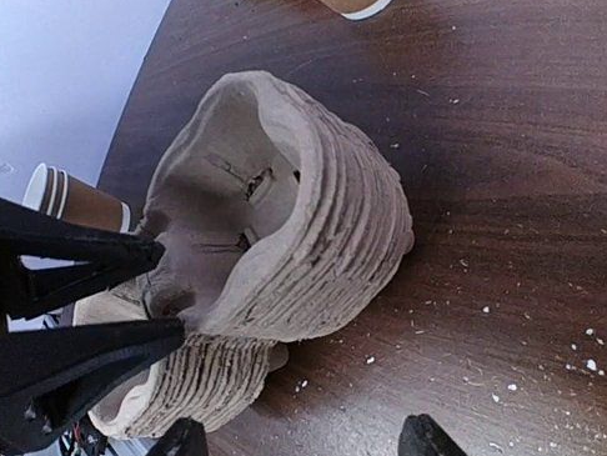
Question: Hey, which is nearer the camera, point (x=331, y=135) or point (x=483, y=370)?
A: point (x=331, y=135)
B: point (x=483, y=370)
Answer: A

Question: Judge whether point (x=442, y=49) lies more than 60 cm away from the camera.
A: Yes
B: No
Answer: B

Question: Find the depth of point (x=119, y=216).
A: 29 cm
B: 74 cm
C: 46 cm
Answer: C

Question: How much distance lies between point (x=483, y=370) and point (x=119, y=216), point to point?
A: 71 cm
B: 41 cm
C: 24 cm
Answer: B

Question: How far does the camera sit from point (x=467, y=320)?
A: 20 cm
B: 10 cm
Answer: A

